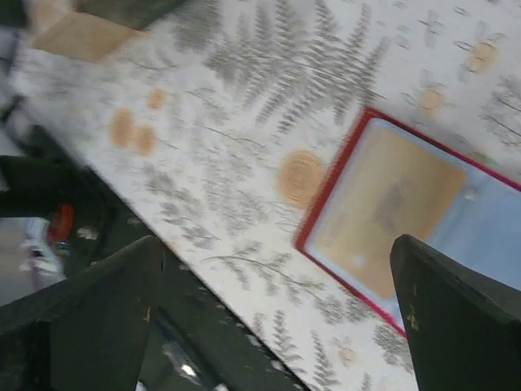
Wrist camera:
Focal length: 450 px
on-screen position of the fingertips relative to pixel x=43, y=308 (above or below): Above.
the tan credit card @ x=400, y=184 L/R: Right.
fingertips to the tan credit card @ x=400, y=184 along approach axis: 8.2 centimetres.
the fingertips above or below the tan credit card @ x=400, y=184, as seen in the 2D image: Below.
